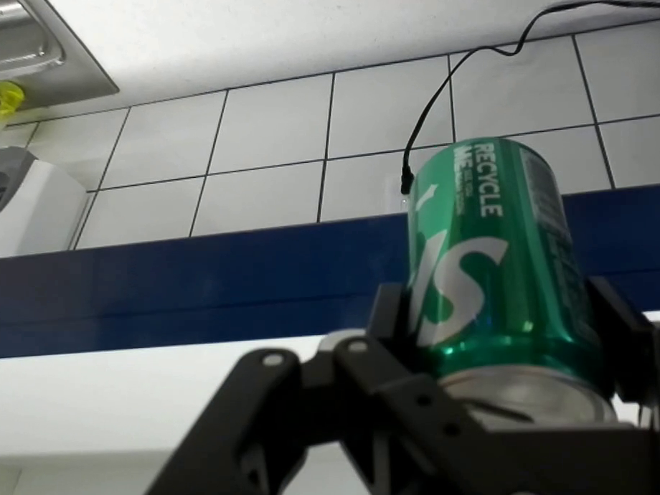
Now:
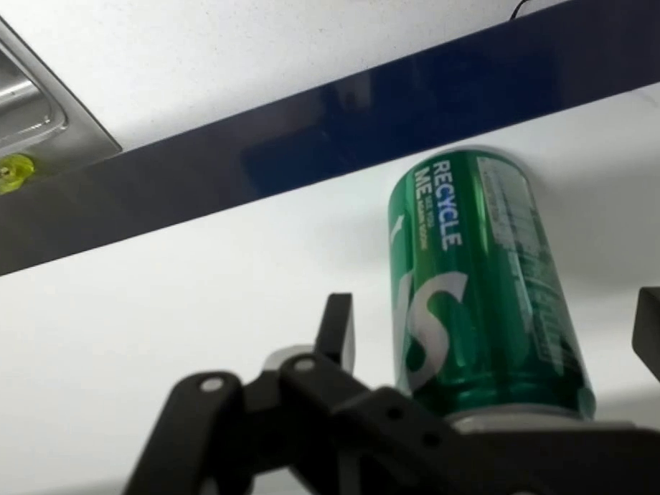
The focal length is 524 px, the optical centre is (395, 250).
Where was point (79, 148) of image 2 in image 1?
[74, 84]
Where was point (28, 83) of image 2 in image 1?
[19, 7]
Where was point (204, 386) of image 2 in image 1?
on the gripper
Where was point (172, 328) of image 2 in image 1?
hidden
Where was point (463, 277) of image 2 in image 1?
moved
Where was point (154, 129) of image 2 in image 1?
[155, 76]
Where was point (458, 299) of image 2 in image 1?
moved
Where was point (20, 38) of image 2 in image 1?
out of view
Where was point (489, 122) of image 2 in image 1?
hidden
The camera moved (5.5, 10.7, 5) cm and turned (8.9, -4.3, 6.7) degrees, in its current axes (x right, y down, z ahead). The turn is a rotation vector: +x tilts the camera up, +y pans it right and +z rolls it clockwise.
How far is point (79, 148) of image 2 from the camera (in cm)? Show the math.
Match in image 1: (74, 84)
Lens distortion: small
With the camera's turn undone = (74, 84) rotated by (-8.9, 4.3, -6.7) degrees = (123, 208)
Disparity in y = 208 - 148 = 60 px
Pixels from centre = 208 - 250 = -42 px
Depth = (focal length * move down - pixels from centre * move ahead) / disparity = (524 * 10.7 - (-42) * 5) / 60 = (5606.8 - (-210)) / 60 = 5816.8 / 60 = 96.9 cm
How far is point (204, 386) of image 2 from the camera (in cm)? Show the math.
Match in image 1: it moves with the camera, so can't triangulate
Depth by eye ≈ 10.7 cm
